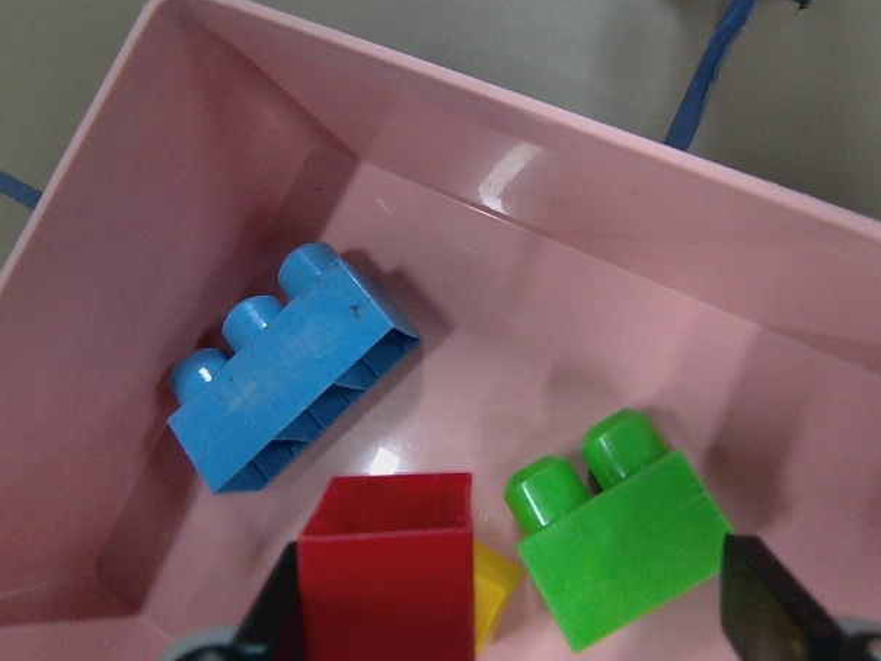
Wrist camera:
Q1. Looking at this frame, how far are the fingertips from the green block at (613, 555)?
1) 6.8cm
2) 13.2cm
3) 25.4cm
A1. 1

Q2. In the camera on the hand, the red block at (386, 540) is how much up or down from the gripper center line, in cm?
A2. up 1.9cm

Q3. Left/right offset of the red block at (386, 540) with respect to the end effector?
1) right 2.7cm
2) left 2.7cm
A3. 2

